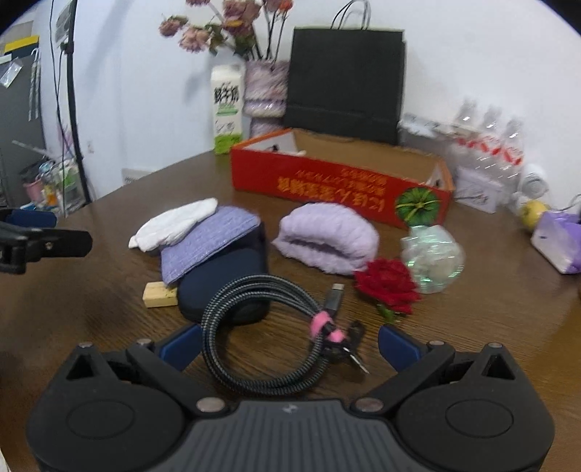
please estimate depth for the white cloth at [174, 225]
approximately 26.9 centimetres

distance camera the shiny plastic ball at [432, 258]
approximately 21.9 centimetres

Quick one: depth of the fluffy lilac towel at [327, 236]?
approximately 23.3 centimetres

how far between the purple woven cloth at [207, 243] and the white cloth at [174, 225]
approximately 7.3 centimetres

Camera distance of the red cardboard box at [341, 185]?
approximately 34.7 centimetres

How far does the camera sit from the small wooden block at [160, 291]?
approximately 21.3 centimetres

